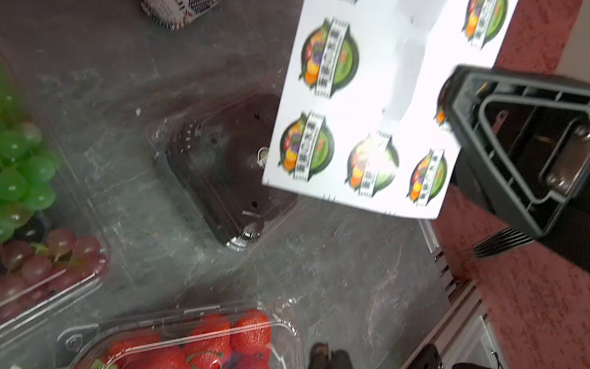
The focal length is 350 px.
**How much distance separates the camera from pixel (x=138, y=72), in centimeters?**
Approximately 41.8 cm

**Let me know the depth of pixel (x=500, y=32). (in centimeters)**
Approximately 11.6 cm

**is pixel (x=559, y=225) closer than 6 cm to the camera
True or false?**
False

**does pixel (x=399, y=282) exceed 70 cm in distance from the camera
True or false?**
False

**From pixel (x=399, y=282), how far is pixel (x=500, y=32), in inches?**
Approximately 20.8 in

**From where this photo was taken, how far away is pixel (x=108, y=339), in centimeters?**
Approximately 29.2 cm

